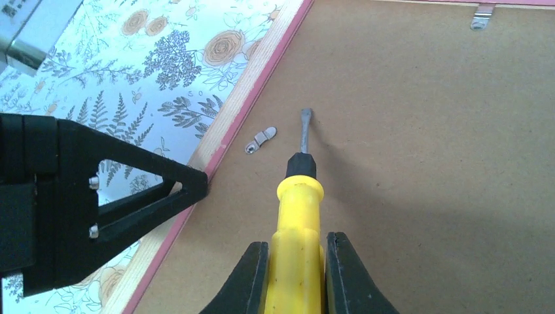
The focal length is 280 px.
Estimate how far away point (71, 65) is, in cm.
32.7
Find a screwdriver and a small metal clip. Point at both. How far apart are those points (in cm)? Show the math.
Screwdriver: at (295, 271), depth ≈ 8.2 cm
Small metal clip: at (264, 135), depth ≈ 17.5 cm
Gap in the image plane ≈ 4.9 cm
Depth gap = 17.5 - 8.2 = 9.3 cm
Straight-line distance = sqrt(gap in the image plane^2 + depth gap^2) = sqrt(4.9^2 + 9.3^2) = 10.5 cm
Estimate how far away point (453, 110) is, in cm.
14.2
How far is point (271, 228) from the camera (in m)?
0.152
